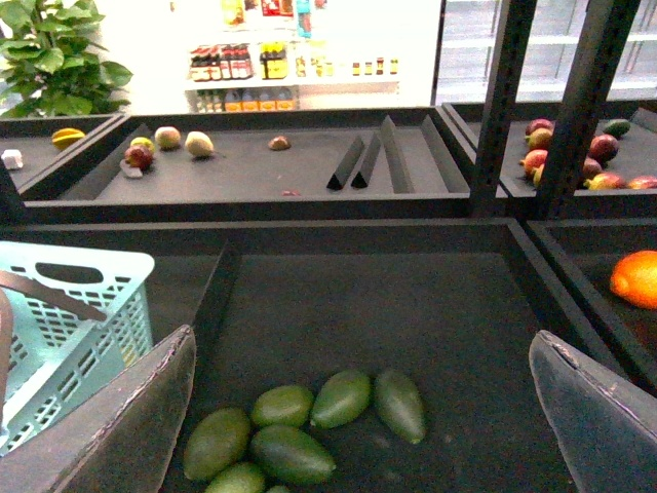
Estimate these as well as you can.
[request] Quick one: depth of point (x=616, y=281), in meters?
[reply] 0.697 meters.
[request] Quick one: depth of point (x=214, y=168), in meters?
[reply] 1.289 meters.
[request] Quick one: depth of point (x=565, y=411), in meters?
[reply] 0.087 meters.
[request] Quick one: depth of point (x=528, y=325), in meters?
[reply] 0.674 meters.
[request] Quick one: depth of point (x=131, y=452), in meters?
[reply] 0.073 meters.
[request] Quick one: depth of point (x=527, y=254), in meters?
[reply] 0.728 meters.
